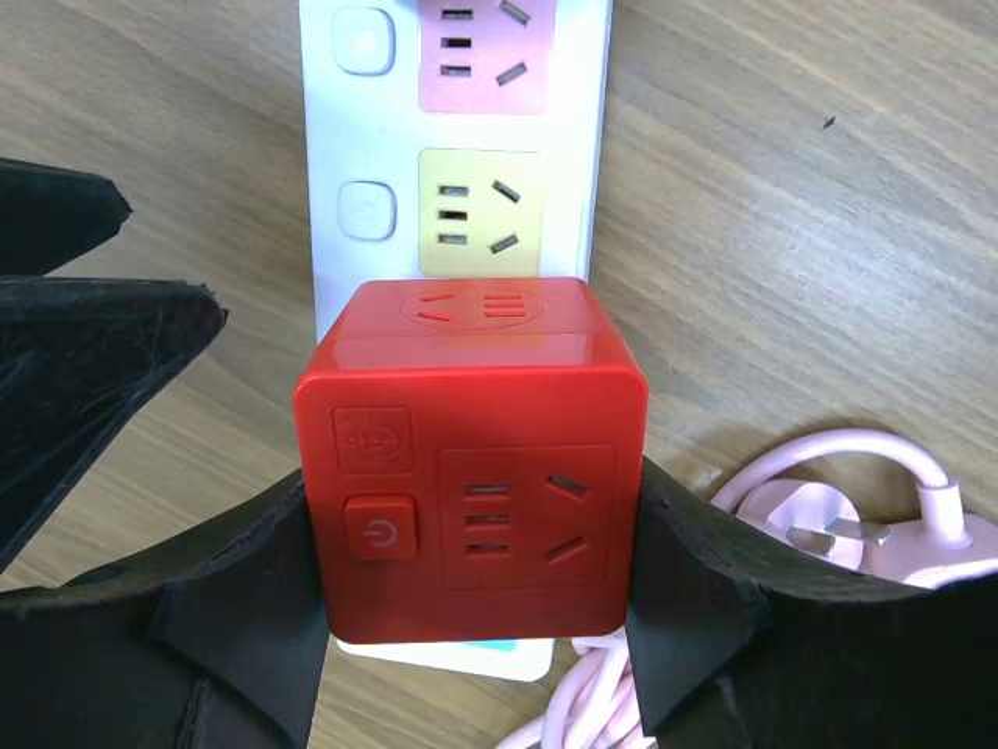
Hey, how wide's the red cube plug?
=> about 6 centimeters
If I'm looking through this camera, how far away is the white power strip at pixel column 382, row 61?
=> about 16 centimeters
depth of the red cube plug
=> about 10 centimeters
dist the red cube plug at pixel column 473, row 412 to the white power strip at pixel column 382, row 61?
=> about 10 centimeters
